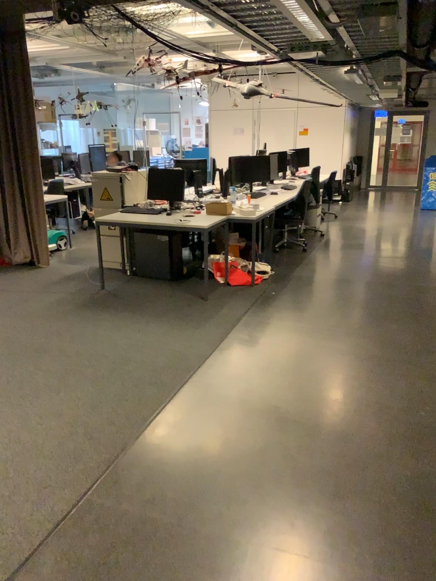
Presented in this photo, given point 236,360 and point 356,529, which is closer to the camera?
point 356,529

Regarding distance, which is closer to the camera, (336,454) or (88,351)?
(336,454)

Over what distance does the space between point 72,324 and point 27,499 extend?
2042 millimetres

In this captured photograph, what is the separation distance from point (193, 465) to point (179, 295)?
252 centimetres

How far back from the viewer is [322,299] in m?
4.61

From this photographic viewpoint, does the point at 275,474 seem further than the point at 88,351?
No

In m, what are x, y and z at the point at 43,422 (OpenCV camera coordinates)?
(-0.95, 0.75, 2.64)

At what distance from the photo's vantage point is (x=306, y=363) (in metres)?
3.33

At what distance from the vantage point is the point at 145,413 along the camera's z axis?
8.97 ft

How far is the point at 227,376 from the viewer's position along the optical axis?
10.4ft

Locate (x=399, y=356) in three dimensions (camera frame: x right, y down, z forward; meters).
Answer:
(1.28, 0.51, 3.39)

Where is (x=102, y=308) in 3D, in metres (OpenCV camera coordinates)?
(-1.03, 0.22, 4.36)

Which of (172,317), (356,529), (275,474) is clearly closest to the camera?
(356,529)

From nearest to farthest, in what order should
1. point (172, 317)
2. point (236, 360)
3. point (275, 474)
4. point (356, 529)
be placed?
1. point (356, 529)
2. point (275, 474)
3. point (236, 360)
4. point (172, 317)

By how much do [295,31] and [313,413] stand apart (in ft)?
7.59

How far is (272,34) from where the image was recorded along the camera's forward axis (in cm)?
322

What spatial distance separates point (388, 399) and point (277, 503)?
1.12 m

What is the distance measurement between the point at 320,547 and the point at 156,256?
3.56 m

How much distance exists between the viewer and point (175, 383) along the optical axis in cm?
306

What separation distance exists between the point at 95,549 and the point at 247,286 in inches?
132

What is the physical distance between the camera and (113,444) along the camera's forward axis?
2.45m

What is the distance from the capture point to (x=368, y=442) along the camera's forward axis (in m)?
2.45

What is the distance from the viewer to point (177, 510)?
6.63 ft
